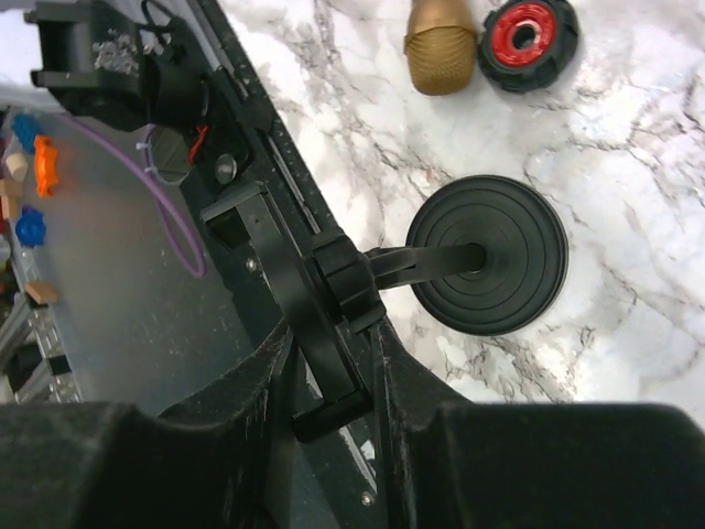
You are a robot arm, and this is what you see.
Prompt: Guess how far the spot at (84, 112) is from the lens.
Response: 0.357 m

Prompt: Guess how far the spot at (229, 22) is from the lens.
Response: 0.432 m

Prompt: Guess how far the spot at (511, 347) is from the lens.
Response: 0.302 m

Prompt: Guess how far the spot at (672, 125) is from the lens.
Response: 0.245 m

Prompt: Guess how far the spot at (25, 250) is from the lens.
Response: 0.715 m

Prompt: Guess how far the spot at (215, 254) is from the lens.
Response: 0.460 m

